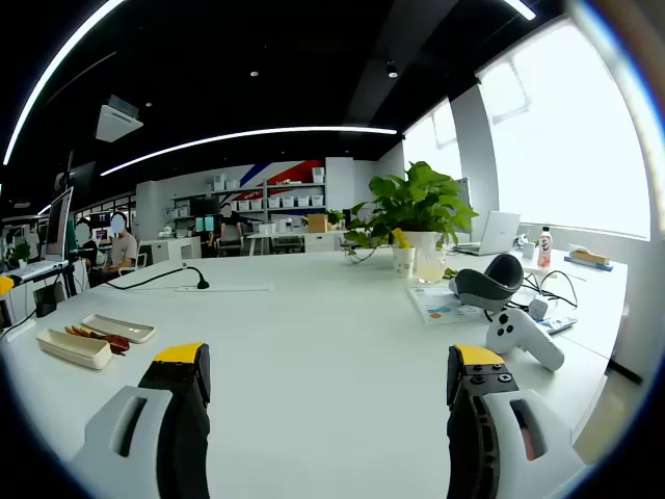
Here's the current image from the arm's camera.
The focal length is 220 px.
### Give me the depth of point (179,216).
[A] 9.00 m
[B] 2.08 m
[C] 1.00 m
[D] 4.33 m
D

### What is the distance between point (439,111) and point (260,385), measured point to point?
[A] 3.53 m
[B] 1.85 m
A

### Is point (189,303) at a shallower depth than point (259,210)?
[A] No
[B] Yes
B

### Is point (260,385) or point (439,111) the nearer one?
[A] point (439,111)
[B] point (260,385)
B

